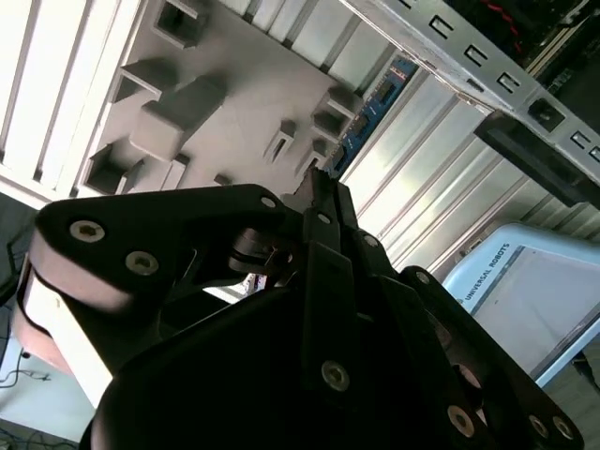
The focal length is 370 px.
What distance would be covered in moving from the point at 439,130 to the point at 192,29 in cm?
24.4

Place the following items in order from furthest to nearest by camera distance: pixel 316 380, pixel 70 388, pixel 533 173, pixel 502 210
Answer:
pixel 70 388 > pixel 502 210 > pixel 533 173 > pixel 316 380

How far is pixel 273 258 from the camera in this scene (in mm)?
113

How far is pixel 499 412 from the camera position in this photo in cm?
9.0

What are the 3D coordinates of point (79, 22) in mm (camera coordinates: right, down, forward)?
(-194, -176, 324)

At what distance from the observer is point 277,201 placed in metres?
0.118

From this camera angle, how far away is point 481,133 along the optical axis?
9.16 inches

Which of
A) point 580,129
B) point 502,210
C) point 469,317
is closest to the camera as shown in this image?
point 469,317

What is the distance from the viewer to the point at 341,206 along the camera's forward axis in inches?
5.64

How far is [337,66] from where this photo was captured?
0.337 m

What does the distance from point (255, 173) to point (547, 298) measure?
37.6cm

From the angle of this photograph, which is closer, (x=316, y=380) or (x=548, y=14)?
(x=316, y=380)

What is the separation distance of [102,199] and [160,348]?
0.039 m

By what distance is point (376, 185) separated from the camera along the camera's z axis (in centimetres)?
39.5

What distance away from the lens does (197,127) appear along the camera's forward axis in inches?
10.42

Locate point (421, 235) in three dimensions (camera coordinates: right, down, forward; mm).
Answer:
(141, 16, 425)

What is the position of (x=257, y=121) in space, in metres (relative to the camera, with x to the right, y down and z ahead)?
(-0.040, -0.097, 0.358)

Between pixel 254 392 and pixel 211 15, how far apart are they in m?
0.329

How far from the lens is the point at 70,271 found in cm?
6.9

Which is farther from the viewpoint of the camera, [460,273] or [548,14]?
[460,273]

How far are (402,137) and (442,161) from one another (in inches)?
1.99

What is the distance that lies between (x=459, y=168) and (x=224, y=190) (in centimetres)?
33.6

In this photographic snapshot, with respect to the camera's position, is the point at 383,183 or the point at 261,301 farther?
the point at 383,183
